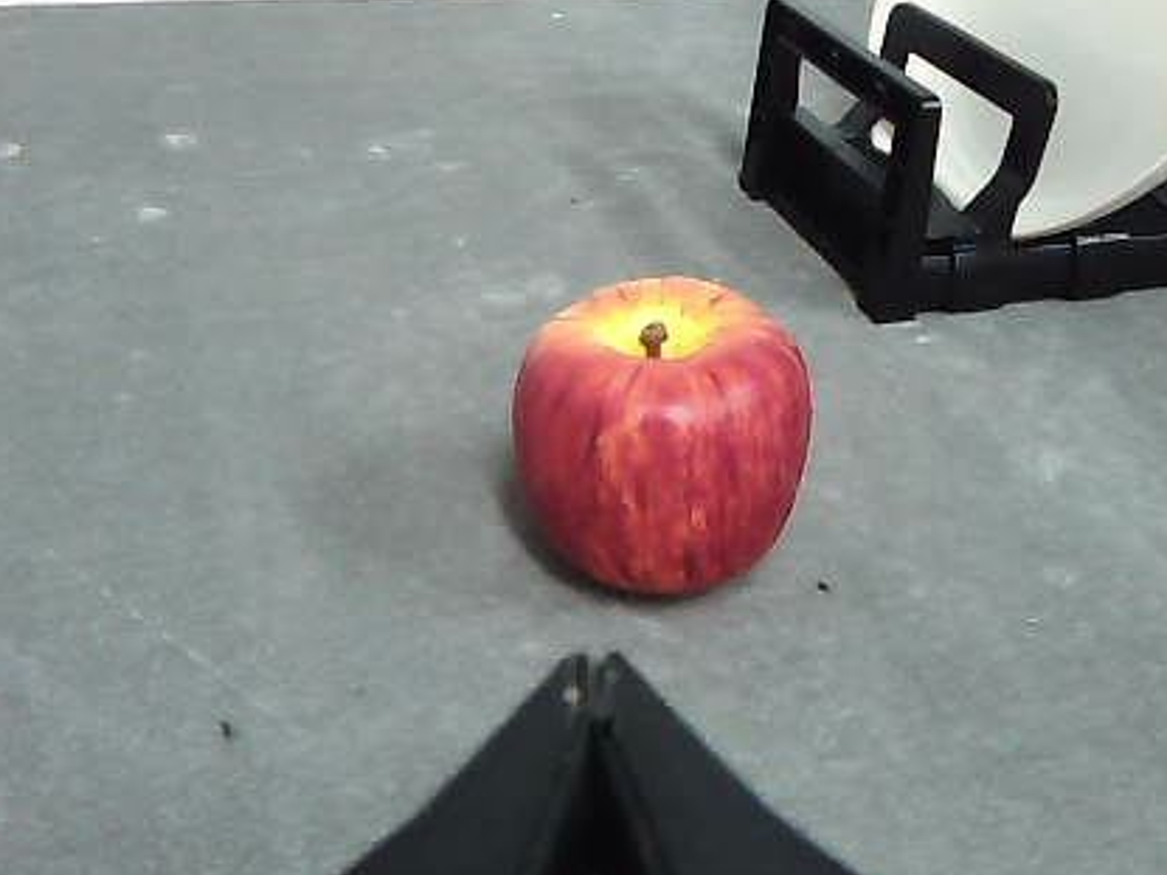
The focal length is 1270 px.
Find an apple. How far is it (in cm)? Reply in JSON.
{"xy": [665, 431], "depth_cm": 27.7}
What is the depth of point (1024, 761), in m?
0.279
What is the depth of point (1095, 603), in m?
0.324
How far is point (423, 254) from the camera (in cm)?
46.2
